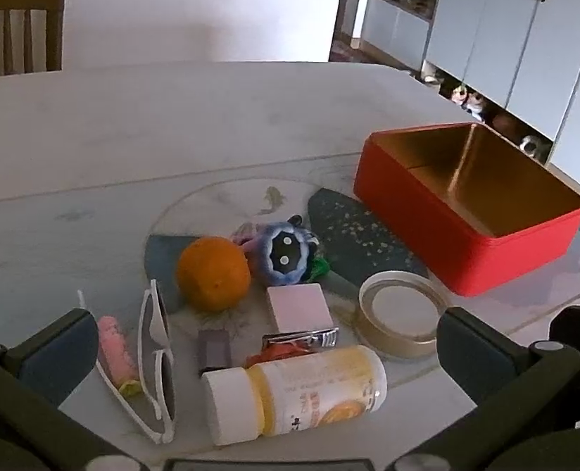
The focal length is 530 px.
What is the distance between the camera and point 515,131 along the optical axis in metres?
2.459

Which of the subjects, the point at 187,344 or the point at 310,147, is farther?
the point at 310,147

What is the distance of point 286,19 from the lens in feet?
4.889

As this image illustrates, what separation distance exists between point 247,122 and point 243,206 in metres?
0.178

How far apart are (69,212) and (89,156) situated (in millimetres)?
98

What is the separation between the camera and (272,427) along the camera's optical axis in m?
0.287

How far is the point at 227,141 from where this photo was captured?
1.932ft

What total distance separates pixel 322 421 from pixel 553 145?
2323 millimetres

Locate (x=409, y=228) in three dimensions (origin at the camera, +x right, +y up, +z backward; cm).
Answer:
(11.0, 0.6, -47.9)

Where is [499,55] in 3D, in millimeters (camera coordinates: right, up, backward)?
(1051, 869, -2367)

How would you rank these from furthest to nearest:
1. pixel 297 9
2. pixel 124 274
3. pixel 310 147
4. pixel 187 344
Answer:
pixel 297 9 → pixel 310 147 → pixel 124 274 → pixel 187 344

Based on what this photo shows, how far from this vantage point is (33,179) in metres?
0.472

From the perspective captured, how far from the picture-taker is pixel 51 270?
0.386 m

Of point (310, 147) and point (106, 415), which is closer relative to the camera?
point (106, 415)

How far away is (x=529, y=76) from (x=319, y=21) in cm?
126.1

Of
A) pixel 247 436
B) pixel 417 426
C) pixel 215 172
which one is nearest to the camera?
pixel 247 436

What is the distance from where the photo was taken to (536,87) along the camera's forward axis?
87.56 inches

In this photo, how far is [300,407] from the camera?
0.951ft

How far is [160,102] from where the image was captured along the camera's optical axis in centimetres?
64.1

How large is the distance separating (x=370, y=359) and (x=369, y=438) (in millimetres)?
55

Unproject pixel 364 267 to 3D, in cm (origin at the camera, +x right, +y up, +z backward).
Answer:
(6.4, -2.8, -45.5)

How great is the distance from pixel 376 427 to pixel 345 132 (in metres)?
0.414
